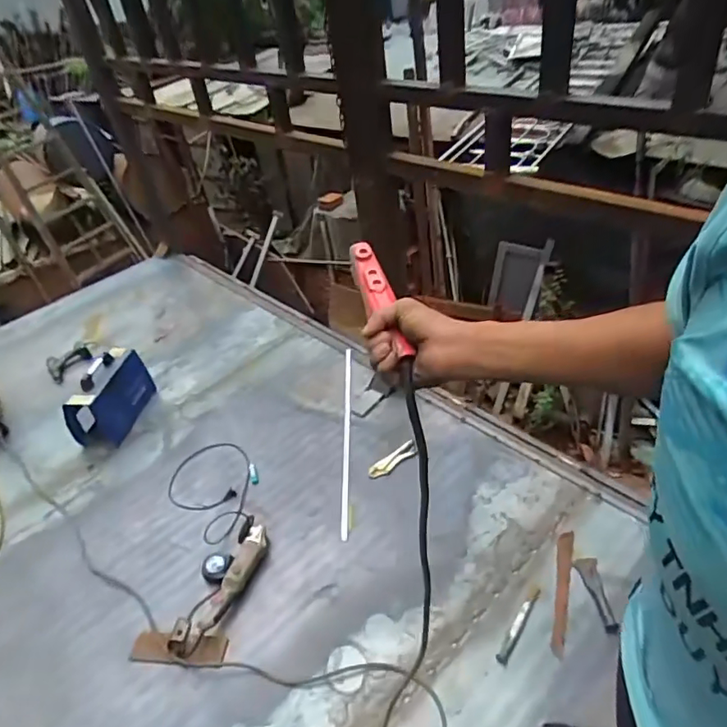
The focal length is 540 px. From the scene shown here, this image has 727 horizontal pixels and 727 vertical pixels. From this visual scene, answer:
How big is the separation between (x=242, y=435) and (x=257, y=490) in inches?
12.26

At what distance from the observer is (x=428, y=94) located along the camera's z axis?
147.2cm

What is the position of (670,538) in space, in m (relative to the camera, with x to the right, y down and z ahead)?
(0.162, 0.093, 0.287)

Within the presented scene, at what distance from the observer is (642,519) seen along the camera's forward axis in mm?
1625

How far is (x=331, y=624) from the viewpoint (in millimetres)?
1518

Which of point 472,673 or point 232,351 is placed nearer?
point 472,673

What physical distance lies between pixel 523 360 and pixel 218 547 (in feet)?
4.944

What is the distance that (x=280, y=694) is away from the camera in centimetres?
140.7

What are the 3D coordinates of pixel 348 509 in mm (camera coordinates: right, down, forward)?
(-51, 490, 1819)

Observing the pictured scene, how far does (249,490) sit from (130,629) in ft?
1.821

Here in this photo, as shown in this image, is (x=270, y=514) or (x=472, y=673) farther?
(x=270, y=514)

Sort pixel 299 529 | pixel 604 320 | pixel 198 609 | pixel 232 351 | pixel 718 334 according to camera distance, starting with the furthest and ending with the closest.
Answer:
pixel 232 351 → pixel 299 529 → pixel 198 609 → pixel 604 320 → pixel 718 334

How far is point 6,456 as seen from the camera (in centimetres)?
209.9

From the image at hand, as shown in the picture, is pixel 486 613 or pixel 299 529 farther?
pixel 299 529

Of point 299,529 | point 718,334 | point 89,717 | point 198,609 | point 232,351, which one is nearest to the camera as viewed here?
point 718,334

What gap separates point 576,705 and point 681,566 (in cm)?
126.4

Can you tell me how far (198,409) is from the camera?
7.441ft

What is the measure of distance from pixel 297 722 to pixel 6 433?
181.2 cm

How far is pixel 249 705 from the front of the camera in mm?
1396

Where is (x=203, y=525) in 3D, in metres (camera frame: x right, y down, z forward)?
(-0.539, 0.548, 1.837)

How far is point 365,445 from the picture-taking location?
2086mm

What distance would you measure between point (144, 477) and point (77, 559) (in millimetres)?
371

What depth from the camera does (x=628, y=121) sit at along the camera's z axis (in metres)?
1.328
